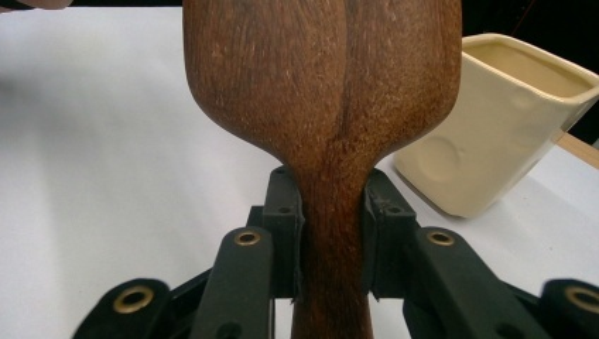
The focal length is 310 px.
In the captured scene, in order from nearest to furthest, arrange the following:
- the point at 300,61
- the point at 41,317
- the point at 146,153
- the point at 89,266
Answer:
the point at 300,61 → the point at 41,317 → the point at 89,266 → the point at 146,153

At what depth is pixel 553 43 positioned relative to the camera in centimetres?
140.2

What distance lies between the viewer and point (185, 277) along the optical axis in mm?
172

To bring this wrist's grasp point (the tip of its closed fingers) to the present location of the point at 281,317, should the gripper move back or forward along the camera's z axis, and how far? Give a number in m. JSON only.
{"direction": "forward", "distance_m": 0.052}

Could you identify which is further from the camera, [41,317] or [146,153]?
[146,153]

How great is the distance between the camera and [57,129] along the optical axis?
0.781 ft

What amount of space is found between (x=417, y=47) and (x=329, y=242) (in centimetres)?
5.9

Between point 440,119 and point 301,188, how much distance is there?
4.6cm

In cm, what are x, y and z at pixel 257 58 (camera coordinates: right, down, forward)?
(-1.1, -3.1, 8.3)

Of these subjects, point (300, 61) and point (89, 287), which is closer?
point (300, 61)

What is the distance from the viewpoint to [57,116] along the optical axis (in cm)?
24.8

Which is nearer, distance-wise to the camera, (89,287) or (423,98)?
(423,98)

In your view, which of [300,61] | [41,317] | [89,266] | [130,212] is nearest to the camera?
[300,61]

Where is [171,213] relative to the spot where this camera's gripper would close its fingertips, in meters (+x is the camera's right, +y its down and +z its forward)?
(-0.092, 0.020, 0.088)

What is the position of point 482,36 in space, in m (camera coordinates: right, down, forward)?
(0.133, -0.097, 0.220)

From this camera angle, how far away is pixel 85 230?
0.600 feet

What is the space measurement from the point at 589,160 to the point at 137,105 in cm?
49.9

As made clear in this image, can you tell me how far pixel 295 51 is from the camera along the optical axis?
0.271 ft

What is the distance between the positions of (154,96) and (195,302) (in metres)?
0.267

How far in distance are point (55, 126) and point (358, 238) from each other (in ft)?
0.869

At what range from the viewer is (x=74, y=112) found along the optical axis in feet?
0.835

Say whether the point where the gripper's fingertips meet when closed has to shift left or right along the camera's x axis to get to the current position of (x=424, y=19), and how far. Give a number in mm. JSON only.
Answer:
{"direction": "right", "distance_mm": 26}

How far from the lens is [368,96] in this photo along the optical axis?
8.4cm

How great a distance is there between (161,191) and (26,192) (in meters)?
0.082

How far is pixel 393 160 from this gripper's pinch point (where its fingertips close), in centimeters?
17.8

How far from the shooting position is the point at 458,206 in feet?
0.723

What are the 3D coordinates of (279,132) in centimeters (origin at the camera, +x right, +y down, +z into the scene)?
(-0.5, -1.1, 8.7)
